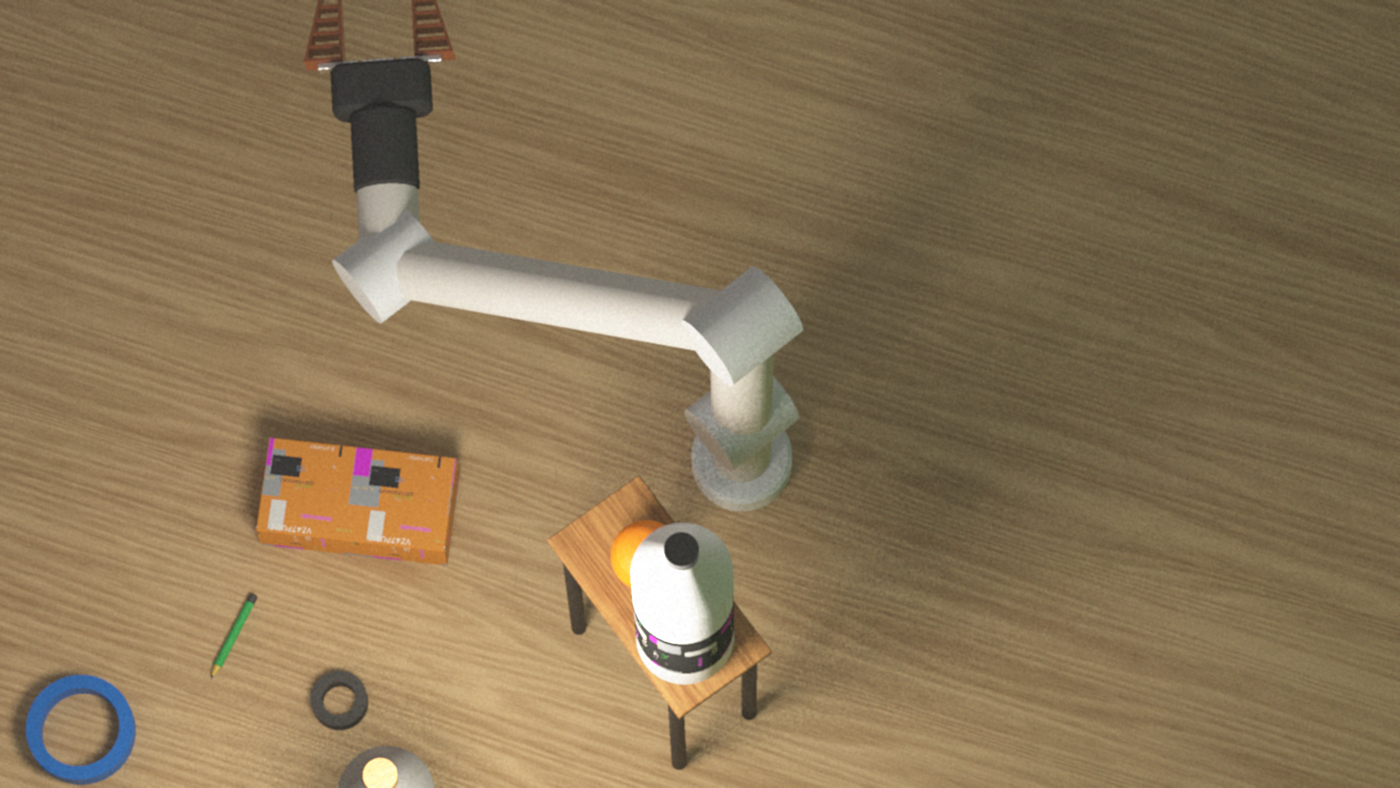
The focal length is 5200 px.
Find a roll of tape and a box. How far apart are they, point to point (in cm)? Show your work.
Roll of tape: pixel (330, 684), depth ≈ 494.8 cm
Box: pixel (358, 501), depth ≈ 496.0 cm
Difference across the image ≈ 17.6 cm
Depth difference = 496.0 - 494.8 = 1.2 cm
Straight-line distance = sqrt(difference across the image^2 + depth difference^2) = sqrt(17.6^2 + 1.2^2) = 17.6 cm
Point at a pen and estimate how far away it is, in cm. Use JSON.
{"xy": [234, 633], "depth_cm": 497.3}
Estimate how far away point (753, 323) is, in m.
4.555
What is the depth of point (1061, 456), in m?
5.025
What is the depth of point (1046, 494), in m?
5.014
